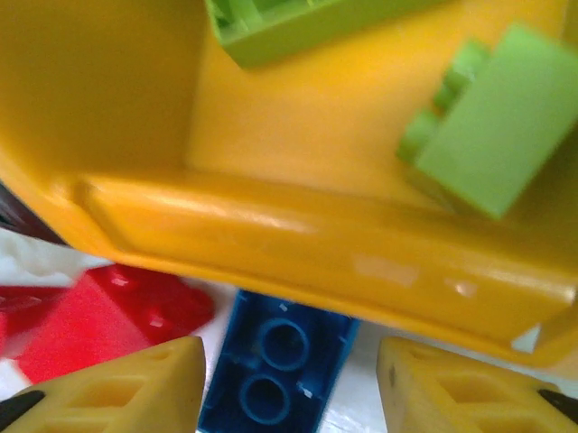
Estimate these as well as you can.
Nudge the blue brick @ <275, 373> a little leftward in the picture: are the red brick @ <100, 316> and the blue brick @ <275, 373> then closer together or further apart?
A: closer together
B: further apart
A
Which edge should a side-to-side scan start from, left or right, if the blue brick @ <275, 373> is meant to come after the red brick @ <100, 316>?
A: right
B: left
B
